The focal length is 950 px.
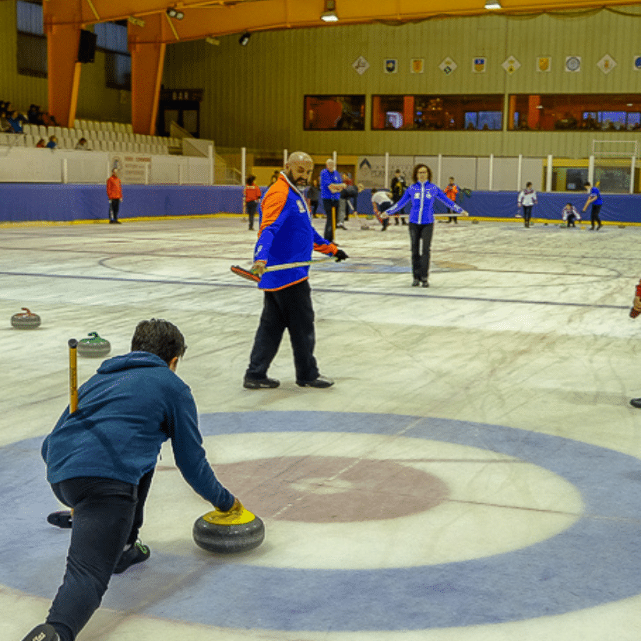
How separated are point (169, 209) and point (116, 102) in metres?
13.6

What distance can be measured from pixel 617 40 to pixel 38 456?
41.7 meters

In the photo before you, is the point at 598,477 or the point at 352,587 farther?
the point at 598,477

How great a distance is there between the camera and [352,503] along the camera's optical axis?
468 centimetres

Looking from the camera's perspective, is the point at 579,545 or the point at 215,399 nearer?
the point at 579,545

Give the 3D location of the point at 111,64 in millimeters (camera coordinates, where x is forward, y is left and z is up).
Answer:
(46204, 10194, 12519)

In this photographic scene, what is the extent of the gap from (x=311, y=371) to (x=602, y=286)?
353 inches

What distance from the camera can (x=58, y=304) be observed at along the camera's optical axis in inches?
461

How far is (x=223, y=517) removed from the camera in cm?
399

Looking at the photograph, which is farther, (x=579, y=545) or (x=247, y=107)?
(x=247, y=107)

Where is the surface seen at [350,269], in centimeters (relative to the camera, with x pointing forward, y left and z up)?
(1690, -54, 90)

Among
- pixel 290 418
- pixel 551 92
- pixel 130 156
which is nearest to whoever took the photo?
pixel 290 418

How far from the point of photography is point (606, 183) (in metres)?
39.9

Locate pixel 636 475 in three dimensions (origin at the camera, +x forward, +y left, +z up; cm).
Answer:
(519, -173, -85)

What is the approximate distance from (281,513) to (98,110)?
43543mm

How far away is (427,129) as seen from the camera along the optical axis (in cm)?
4517

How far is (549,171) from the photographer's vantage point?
39.0 meters

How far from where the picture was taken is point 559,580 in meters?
3.78

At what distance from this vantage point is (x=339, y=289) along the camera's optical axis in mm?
13858

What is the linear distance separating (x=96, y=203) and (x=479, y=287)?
19872mm

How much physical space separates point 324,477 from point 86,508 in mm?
1967

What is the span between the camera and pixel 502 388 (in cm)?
742

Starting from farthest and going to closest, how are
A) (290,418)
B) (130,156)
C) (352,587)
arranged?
(130,156) → (290,418) → (352,587)
